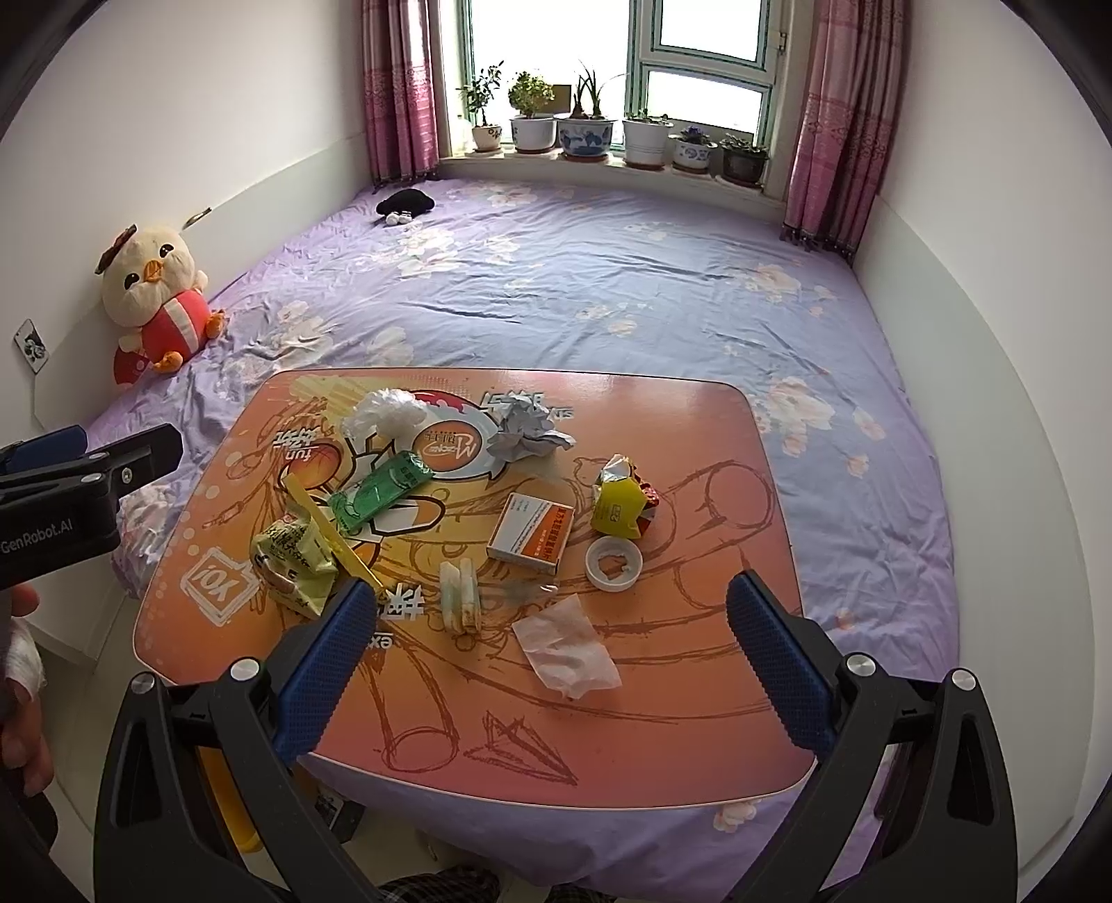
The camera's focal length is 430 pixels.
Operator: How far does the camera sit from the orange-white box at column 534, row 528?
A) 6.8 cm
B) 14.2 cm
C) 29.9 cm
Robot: C
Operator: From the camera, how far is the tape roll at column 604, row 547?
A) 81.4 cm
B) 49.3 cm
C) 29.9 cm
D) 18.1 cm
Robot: C
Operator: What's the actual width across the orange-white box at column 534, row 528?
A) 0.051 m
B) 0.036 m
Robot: A
